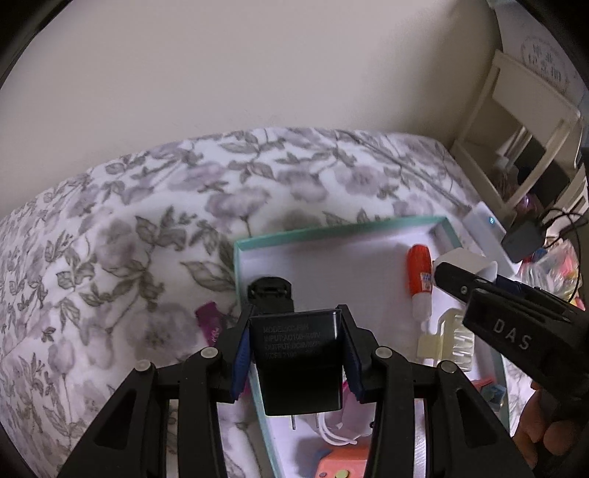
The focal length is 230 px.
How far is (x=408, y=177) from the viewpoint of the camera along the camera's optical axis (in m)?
0.282

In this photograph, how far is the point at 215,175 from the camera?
255mm

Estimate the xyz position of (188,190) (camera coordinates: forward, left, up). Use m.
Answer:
(0.240, 0.124, 0.074)

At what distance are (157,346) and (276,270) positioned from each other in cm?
12.9

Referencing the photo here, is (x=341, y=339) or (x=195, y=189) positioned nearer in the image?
(x=341, y=339)

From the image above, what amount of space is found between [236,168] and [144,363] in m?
0.247

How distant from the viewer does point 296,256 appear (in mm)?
206

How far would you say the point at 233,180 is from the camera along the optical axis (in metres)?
0.251

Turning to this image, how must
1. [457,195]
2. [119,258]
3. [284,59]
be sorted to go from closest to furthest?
[119,258] < [284,59] < [457,195]

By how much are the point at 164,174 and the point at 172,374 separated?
273 mm

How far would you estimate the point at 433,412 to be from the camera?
2.00 inches

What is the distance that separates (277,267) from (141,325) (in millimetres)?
139

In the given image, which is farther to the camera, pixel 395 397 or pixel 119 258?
pixel 119 258

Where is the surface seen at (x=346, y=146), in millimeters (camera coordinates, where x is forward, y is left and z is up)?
(303, -78, 157)

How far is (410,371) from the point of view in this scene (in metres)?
0.062

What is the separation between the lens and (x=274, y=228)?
0.222 metres

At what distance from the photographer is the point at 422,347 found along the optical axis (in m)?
0.166
